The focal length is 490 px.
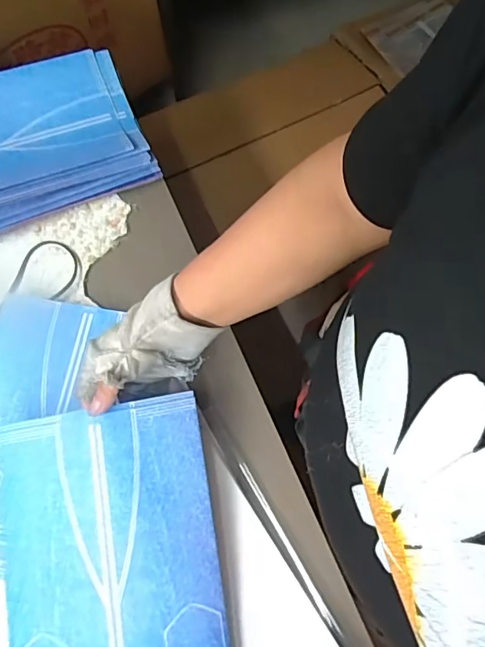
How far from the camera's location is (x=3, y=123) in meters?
0.66

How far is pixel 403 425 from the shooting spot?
20.8 centimetres

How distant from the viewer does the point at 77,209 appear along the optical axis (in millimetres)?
658

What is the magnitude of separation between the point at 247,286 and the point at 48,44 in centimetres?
73.2

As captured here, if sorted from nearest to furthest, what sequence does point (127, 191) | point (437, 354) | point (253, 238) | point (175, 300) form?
point (437, 354), point (253, 238), point (175, 300), point (127, 191)

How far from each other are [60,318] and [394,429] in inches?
18.64

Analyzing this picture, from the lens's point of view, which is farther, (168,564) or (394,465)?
(168,564)

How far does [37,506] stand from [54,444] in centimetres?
5.7

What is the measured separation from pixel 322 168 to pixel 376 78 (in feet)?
2.95

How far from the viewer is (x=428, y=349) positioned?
19.6 cm

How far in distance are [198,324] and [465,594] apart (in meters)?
0.30

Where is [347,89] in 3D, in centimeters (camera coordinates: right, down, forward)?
(24.4, -54.7, 107.0)

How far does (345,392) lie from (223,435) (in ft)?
1.19

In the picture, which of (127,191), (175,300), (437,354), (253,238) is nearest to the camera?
(437,354)

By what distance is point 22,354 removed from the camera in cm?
58.1

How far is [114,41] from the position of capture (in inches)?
41.85

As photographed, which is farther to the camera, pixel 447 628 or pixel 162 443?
pixel 162 443

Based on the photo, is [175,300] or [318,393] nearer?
[318,393]

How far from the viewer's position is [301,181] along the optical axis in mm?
367

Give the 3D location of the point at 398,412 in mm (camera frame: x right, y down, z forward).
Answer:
(64, 35, 210)

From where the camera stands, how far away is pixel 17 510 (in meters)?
0.50

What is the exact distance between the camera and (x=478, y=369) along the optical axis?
0.600 feet

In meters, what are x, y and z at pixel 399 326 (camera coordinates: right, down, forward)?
(0.065, 0.000, 0.206)
